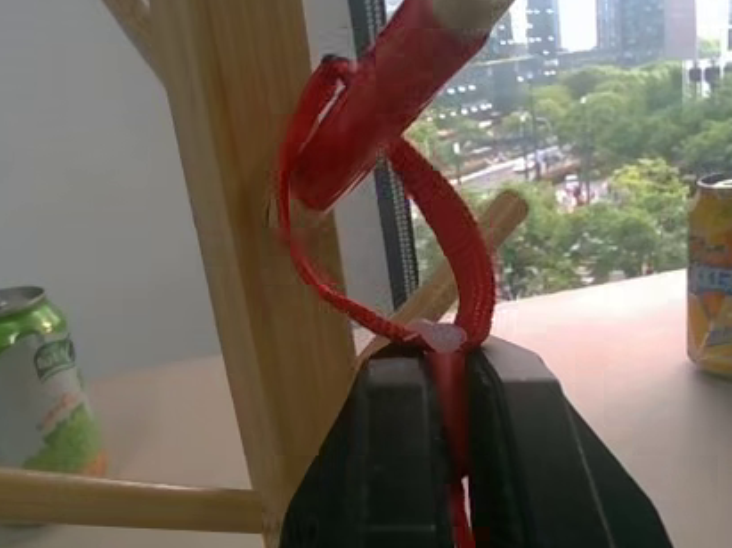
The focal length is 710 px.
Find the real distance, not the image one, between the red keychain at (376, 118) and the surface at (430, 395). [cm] 3.7
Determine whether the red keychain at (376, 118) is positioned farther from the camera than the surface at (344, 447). yes
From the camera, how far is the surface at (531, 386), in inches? 3.1
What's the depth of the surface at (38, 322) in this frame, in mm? 345
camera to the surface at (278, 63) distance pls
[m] 0.122
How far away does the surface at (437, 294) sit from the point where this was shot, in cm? 16.4
